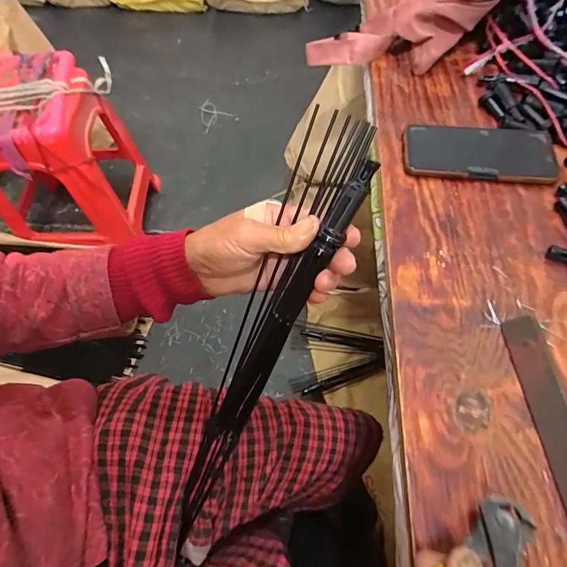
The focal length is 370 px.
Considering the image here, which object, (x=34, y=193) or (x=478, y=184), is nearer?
(x=478, y=184)

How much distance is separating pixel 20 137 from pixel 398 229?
0.930 m

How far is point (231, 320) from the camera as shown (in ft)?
3.839

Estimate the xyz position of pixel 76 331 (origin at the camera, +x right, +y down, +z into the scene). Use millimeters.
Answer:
(-187, 43, 328)

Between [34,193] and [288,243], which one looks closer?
[288,243]

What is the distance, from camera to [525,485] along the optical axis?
0.287 m

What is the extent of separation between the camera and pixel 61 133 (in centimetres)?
87.5

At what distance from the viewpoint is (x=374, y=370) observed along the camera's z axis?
1.085m

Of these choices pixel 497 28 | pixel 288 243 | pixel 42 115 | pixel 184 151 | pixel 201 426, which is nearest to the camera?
pixel 288 243

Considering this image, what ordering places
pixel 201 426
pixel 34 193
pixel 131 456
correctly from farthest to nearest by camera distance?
pixel 34 193 > pixel 201 426 > pixel 131 456

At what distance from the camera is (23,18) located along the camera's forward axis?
1.229 meters

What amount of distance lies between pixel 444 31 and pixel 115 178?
1.415 meters

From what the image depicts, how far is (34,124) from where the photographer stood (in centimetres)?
86.6

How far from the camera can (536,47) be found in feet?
1.675

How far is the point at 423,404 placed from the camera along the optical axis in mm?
313

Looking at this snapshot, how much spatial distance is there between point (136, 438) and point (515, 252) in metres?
0.444

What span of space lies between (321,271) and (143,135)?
5.533ft

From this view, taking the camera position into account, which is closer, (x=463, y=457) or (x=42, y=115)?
(x=463, y=457)

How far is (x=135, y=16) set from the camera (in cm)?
224.7

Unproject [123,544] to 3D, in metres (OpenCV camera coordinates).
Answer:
(-0.161, 0.262, 0.367)

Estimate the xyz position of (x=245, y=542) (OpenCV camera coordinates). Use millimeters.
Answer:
(-51, 341, 487)

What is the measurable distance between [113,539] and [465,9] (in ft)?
2.361

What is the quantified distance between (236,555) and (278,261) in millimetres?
386
